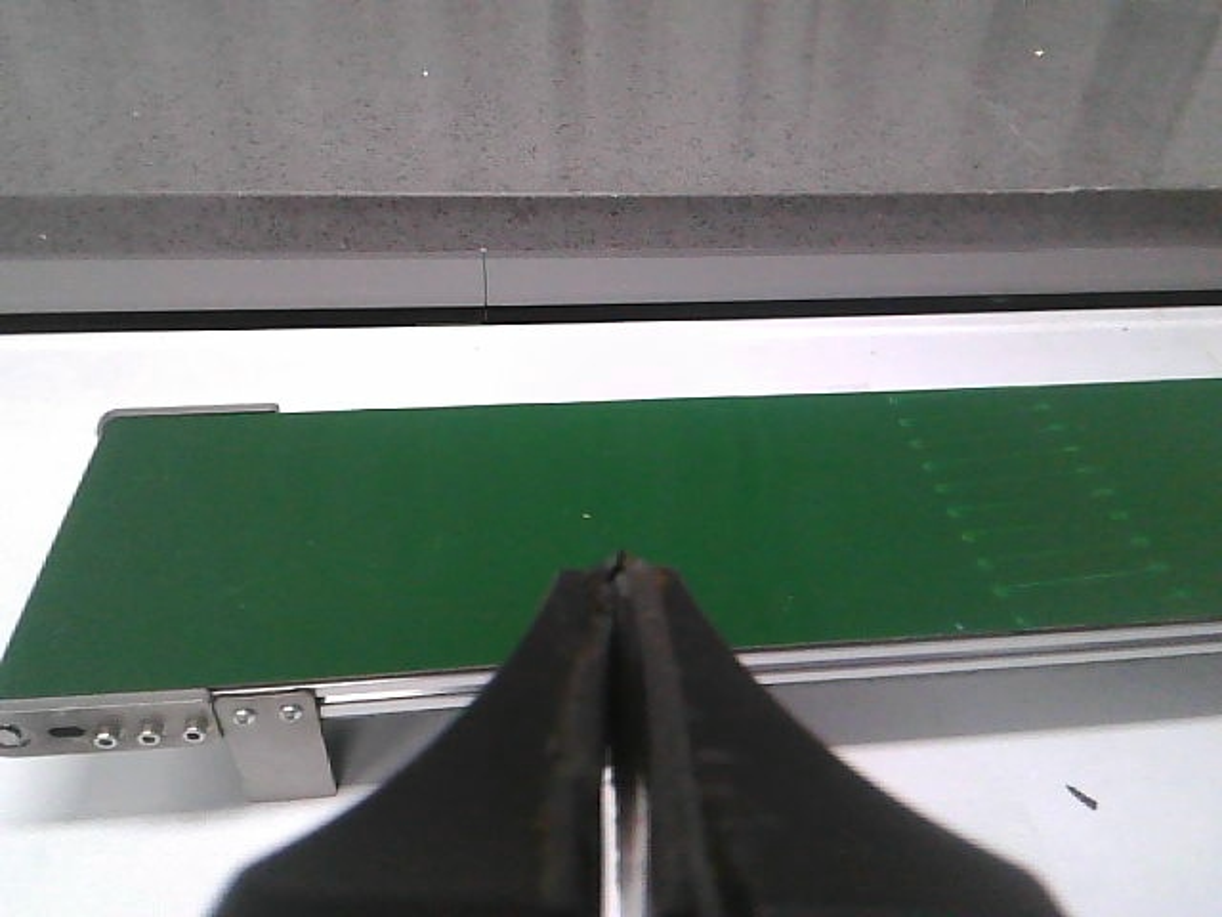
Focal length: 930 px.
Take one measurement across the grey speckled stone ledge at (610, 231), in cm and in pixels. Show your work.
Physical span ~ 3.5 cm
Edges: (610, 198), (611, 252)
Apparent span = sqrt((611 - 610)**2 + (252 - 198)**2) = 54 px
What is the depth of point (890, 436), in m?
0.446
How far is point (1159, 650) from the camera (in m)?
0.375
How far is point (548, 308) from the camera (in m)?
0.628
